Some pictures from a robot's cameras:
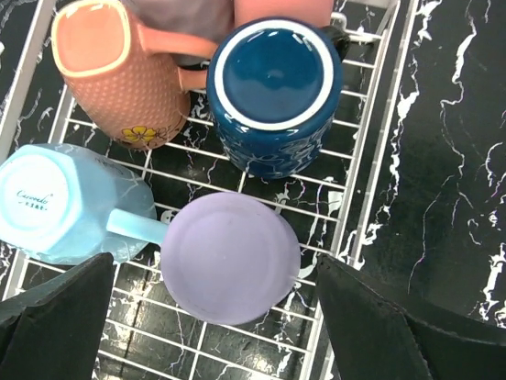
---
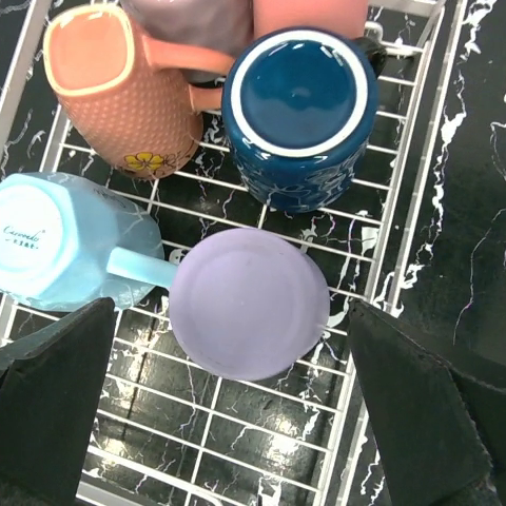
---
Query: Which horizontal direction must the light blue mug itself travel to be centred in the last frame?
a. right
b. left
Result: a.
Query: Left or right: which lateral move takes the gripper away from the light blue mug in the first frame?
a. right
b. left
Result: a.
